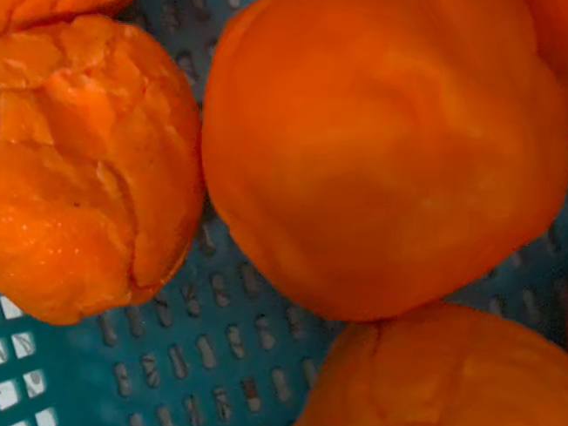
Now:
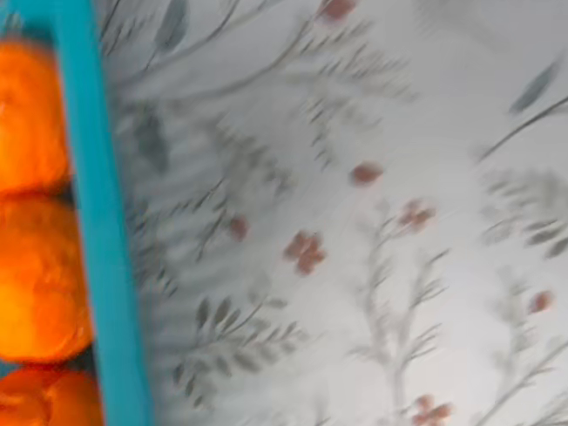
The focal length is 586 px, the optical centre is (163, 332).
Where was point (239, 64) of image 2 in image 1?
out of view
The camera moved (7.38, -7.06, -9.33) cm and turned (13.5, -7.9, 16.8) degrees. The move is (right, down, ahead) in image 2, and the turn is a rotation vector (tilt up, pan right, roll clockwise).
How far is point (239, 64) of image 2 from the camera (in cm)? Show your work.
Same point in image 1: out of view, so can't triangulate
Estimated depth ≈ 27.7 cm
